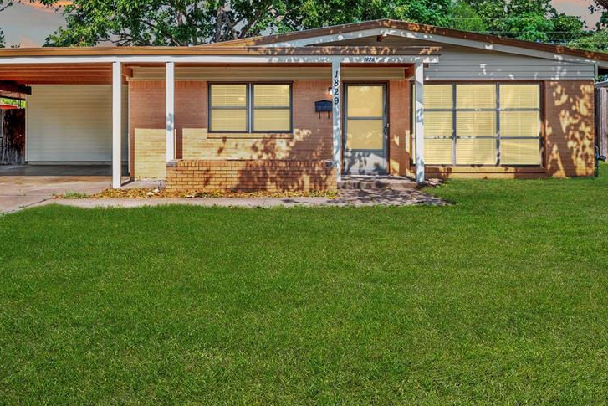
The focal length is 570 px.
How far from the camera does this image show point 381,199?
9544mm

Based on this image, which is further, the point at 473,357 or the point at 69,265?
the point at 69,265

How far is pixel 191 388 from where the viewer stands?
265cm

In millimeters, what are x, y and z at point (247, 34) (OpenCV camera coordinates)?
(-2462, -7268, 24314)

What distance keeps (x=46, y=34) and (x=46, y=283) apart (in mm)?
23399

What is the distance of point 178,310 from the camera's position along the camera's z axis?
3.73 meters

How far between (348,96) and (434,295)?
9.77 meters

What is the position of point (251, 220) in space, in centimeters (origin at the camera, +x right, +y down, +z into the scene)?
(-69, 23, 739)

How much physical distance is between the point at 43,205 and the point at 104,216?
1.65 metres

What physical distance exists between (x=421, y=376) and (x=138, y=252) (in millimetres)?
3405

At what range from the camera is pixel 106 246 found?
5.70 m

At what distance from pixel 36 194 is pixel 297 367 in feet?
29.3

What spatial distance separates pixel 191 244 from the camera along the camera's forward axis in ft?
19.3

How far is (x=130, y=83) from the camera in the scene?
1285cm

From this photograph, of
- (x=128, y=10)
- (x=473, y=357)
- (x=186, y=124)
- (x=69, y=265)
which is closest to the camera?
(x=473, y=357)

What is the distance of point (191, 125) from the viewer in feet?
42.4

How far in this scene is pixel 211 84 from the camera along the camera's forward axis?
42.4ft

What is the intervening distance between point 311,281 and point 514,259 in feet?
6.69

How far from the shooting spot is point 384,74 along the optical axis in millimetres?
13334

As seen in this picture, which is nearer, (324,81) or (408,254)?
(408,254)

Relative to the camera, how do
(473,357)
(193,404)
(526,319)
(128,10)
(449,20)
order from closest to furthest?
(193,404), (473,357), (526,319), (128,10), (449,20)

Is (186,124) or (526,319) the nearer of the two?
(526,319)

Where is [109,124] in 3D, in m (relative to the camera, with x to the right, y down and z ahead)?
(-6.54, -2.64, 18.65)
